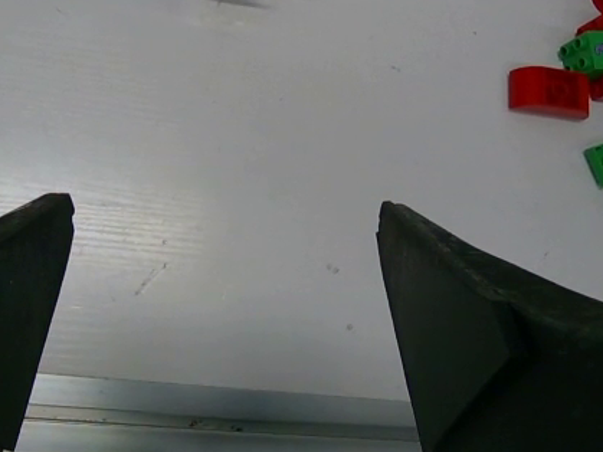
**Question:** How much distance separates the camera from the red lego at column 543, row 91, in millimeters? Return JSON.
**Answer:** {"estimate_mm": 423}

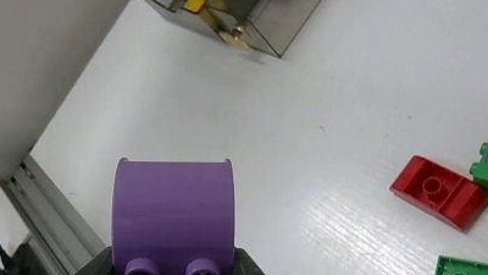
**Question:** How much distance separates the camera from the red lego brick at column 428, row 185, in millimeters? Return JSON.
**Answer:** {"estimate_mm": 352}

